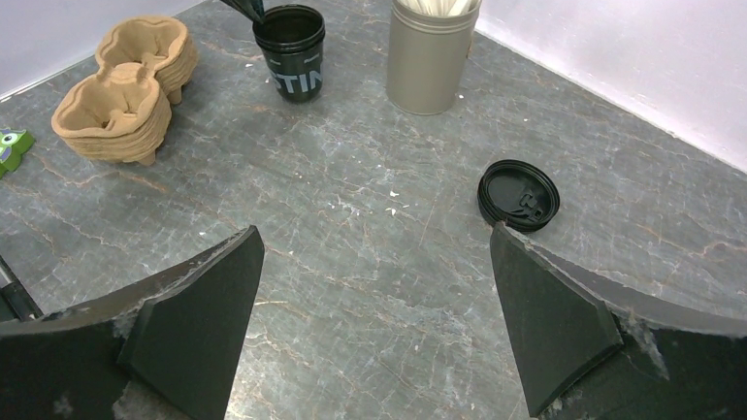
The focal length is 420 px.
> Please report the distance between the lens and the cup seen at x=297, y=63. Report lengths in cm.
52 cm
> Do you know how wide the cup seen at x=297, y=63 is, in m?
0.07 m
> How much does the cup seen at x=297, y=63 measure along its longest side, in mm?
123 mm
